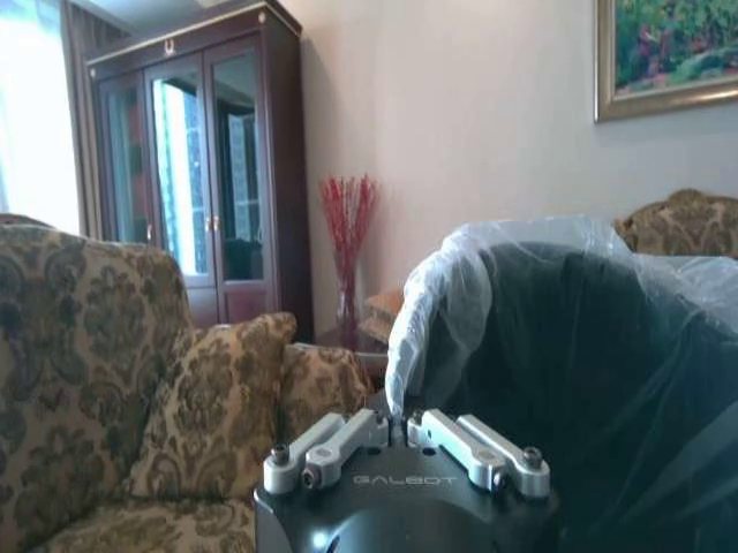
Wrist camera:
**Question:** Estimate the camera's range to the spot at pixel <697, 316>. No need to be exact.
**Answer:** ~22 cm

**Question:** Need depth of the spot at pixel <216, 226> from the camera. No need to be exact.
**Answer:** ~235 cm

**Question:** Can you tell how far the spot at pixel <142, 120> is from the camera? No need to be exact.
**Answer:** ~256 cm

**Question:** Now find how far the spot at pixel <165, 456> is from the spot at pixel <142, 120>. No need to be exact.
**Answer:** ~223 cm

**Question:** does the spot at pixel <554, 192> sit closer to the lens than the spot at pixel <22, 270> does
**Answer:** no

